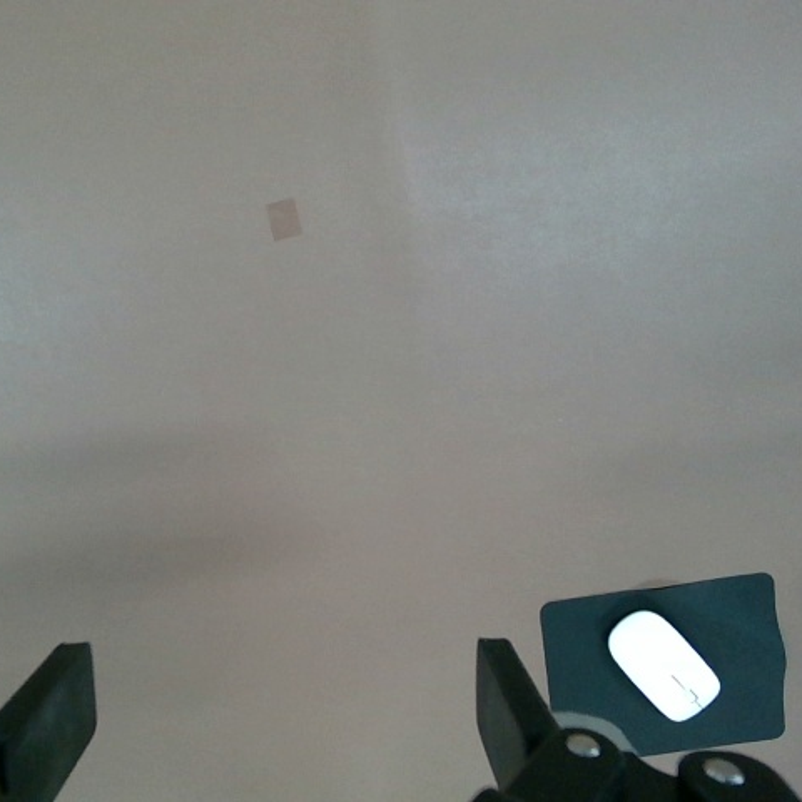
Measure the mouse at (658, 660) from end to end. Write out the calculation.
Real size ≈ 10.7 cm
Edges: (622, 619), (701, 709)
Apparent size = √((701 − 622)² + (709 − 619)²) = 120 px
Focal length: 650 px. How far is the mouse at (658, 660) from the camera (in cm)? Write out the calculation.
Depth = focal length × real size / apparent size = 650 × 10.7 / 120 = 58.0 cm
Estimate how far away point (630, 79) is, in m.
0.502
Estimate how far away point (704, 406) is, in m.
0.540
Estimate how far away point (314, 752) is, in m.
0.589
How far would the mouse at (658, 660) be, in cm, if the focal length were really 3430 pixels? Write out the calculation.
Depth = focal length × real size / apparent size = 3430 × 10.7 / 120 = 305.8 cm
